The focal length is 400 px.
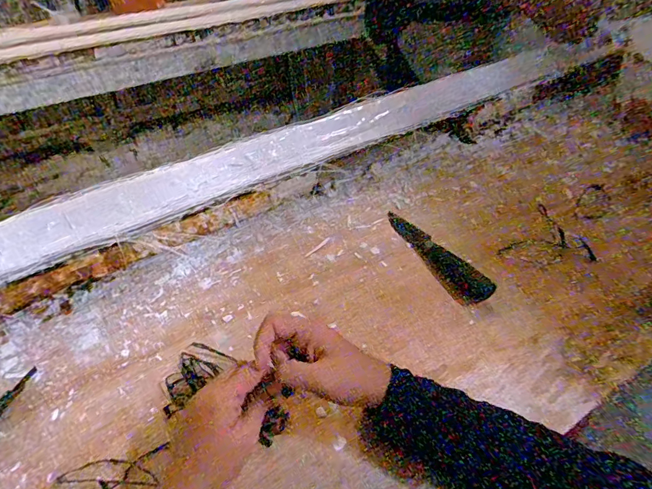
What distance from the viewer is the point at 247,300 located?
511 mm

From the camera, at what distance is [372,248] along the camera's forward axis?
23.04 inches

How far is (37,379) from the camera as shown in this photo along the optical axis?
1.412ft

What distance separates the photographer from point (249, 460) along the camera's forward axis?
369 mm

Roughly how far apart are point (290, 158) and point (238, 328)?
30.5 centimetres

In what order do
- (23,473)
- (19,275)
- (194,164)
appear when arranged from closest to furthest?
(23,473) → (19,275) → (194,164)

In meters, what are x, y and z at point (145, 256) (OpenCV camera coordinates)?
(-0.250, 0.017, 0.549)

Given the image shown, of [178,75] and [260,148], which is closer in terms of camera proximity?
[260,148]

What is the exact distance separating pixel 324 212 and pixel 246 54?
102.0 cm

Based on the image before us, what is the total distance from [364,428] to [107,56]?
1332 mm

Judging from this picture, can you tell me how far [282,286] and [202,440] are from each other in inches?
8.21

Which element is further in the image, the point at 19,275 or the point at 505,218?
the point at 505,218

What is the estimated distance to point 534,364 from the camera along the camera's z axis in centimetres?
45.3

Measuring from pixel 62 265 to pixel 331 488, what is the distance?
412mm

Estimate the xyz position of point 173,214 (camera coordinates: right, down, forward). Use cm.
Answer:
(-20.3, -4.0, 52.8)

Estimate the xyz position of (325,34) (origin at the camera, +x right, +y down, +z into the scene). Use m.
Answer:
(-0.004, -0.768, 1.472)

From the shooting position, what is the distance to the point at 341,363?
441mm

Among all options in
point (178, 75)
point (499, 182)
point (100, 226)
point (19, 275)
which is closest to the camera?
point (19, 275)

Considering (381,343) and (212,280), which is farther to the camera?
(212,280)

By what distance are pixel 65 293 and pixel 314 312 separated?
1.084 feet

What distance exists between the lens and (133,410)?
1.326 feet

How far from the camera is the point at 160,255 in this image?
1.855 ft

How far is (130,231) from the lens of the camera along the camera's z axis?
52.3 cm
